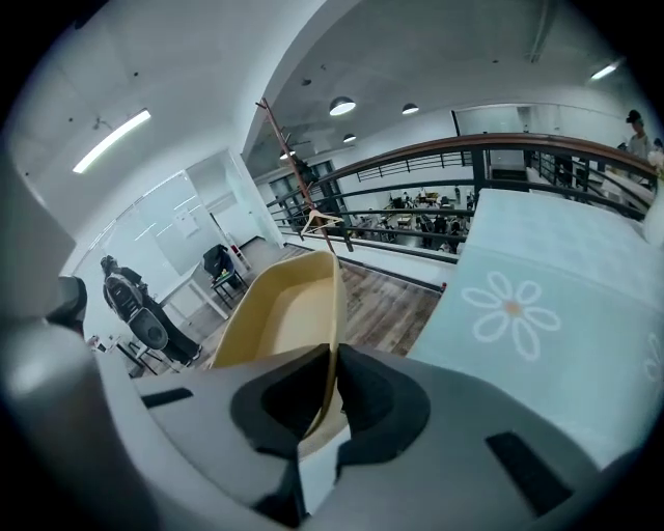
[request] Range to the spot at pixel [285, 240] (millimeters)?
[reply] Approximately 3379 mm
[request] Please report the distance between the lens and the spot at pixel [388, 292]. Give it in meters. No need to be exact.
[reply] Approximately 1.24 m
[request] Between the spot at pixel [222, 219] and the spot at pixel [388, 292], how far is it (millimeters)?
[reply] Approximately 5976 mm
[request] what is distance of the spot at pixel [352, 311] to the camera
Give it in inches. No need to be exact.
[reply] Approximately 48 in
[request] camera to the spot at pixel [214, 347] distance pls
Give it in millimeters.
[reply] Approximately 1459 mm
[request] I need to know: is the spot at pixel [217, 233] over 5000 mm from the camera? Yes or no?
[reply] No
